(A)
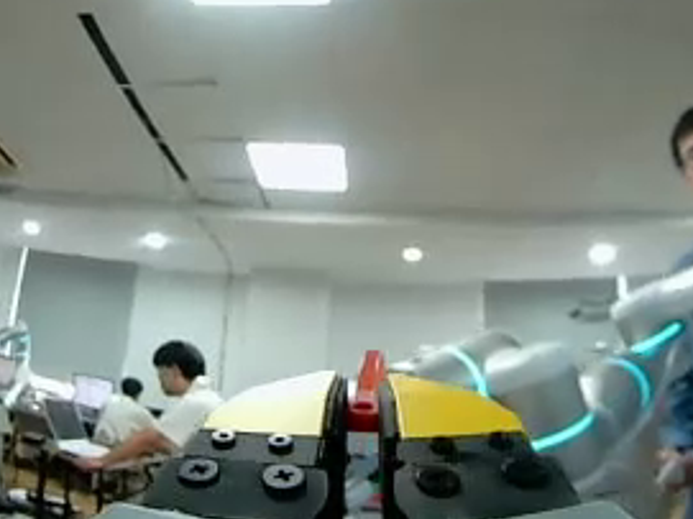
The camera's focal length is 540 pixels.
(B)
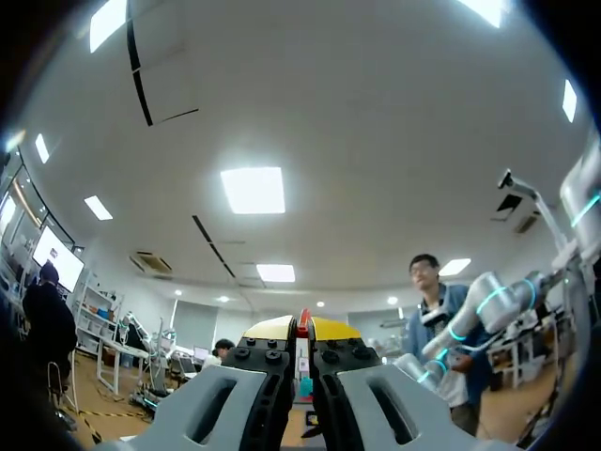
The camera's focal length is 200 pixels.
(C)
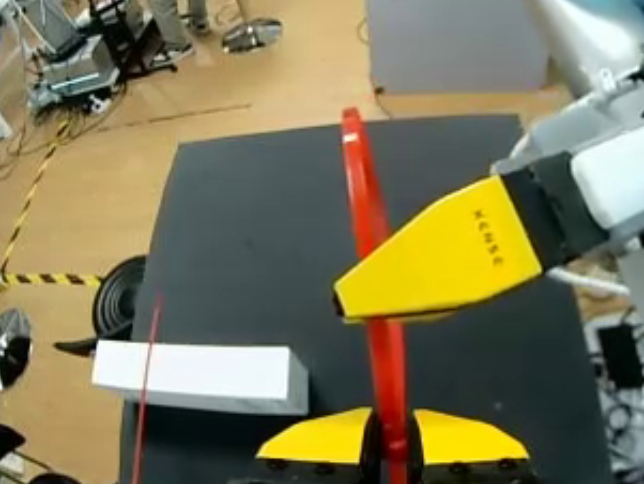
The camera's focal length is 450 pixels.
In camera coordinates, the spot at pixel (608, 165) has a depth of 0.10 meters.
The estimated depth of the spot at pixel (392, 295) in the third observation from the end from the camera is 5.33 meters.
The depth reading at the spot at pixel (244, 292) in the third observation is 0.70 meters.
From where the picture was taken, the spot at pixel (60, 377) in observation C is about 1.54 meters away.
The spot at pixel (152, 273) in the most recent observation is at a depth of 0.75 meters.
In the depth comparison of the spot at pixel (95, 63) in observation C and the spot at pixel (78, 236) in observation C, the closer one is the spot at pixel (78, 236) in observation C.
